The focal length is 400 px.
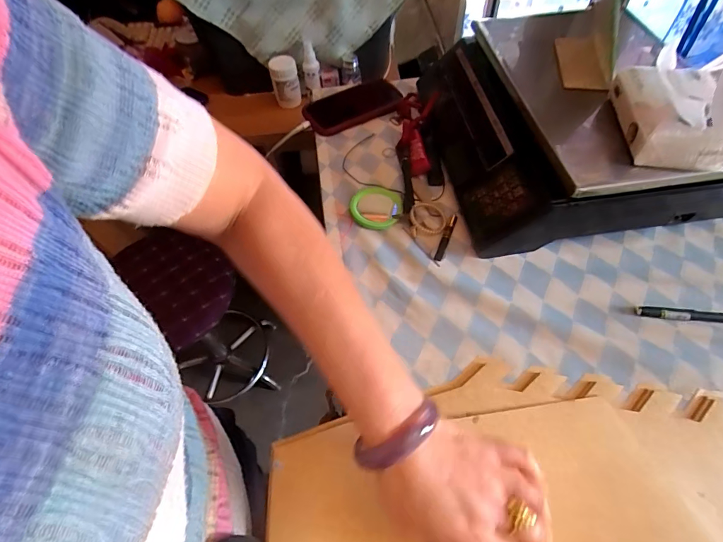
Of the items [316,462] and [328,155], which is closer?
[316,462]

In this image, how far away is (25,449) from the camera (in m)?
0.13

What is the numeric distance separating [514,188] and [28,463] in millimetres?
449

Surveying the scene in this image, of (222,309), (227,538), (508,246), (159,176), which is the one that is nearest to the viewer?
(159,176)

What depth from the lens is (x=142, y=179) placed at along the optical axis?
215mm

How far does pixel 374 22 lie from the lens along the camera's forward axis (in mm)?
791

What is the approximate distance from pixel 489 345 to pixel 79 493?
1.176ft

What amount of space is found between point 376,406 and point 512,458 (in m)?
0.12

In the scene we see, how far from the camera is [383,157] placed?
0.59m

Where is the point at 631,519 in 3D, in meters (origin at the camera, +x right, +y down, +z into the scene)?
(0.219, 0.200, 0.335)

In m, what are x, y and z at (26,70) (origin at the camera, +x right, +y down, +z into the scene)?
(-0.139, -0.084, 0.165)

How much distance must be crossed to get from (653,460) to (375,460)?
25.4 cm

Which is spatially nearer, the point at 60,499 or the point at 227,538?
the point at 60,499

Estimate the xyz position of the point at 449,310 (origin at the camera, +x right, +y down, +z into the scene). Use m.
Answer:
(0.096, 0.042, 0.439)

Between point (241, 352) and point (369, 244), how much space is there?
2.994ft

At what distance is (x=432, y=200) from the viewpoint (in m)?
0.53

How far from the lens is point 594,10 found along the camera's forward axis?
0.52m

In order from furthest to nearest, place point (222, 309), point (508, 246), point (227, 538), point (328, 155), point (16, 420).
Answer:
point (222, 309)
point (328, 155)
point (508, 246)
point (227, 538)
point (16, 420)

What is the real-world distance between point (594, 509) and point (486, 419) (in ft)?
0.34

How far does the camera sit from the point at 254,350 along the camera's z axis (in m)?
1.28

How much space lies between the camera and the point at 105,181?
0.20m

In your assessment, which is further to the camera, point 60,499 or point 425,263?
point 425,263

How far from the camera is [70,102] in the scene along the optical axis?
17.9cm
